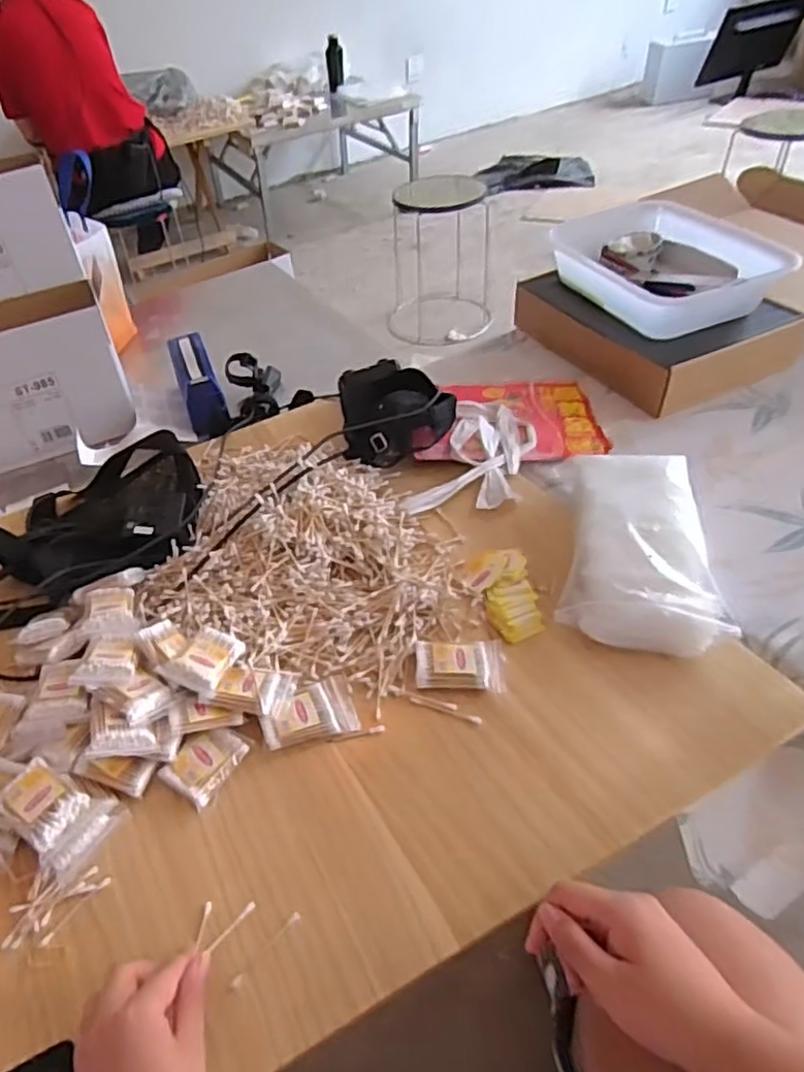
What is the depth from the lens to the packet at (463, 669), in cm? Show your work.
Edge pixels: (414, 665), (501, 665)
Physical size parallel to the image plane ≈ 9.3 cm
Size in pixels = 501 - 414 = 87 px
Focal length ≈ 690 px
Distance = focal length * physical size / size in pixels = 690 * 9.3 / 87 = 73.8 cm
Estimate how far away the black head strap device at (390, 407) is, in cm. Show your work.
Edge pixels: (339, 406), (456, 406)
Physical size parallel to the image plane ≈ 17.5 cm
Size in pixels = 456 - 339 = 117 px
Distance = focal length * physical size / size in pixels = 690 * 17.5 / 117 = 103.2 cm
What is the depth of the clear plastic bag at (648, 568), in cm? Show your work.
Edge pixels: (650, 455), (650, 653)
Physical size parallel to the image plane ≈ 23.0 cm
Size in pixels = 653 - 455 = 198 px
Distance = focal length * physical size / size in pixels = 690 * 23.0 / 198 = 80.2 cm
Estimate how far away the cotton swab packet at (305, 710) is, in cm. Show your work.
Edge pixels: (259, 721), (353, 705)
Physical size parallel to the image plane ≈ 9.9 cm
Size in pixels = sqrt((353 - 259)^2 + (721 - 705)^2) = 95 px
Distance = focal length * physical size / size in pixels = 690 * 9.9 / 95 = 71.9 cm
